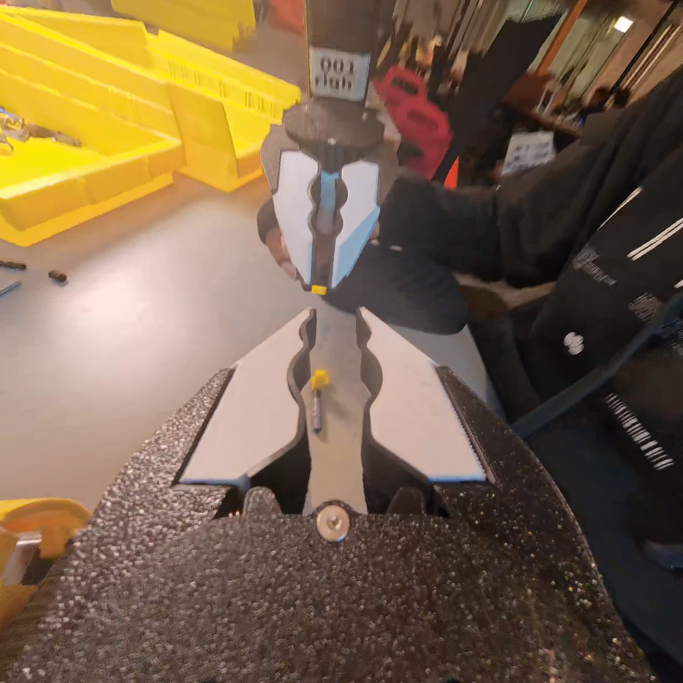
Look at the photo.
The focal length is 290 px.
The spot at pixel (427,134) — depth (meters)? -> 0.893 meters, roughly.
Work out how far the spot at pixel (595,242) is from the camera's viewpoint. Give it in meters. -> That's 0.242 meters.
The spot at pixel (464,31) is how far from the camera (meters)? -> 3.862 meters from the camera.
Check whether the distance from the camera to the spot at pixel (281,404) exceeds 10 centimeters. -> No.
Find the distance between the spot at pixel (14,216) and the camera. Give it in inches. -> 8.4 inches or so.
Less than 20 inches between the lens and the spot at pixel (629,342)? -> Yes.
